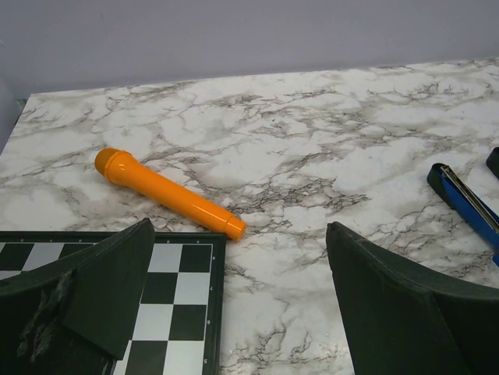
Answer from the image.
(1) Point to the chessboard.
Solution: (179, 289)
(2) Locate the orange toy microphone with one point.
Solution: (168, 195)
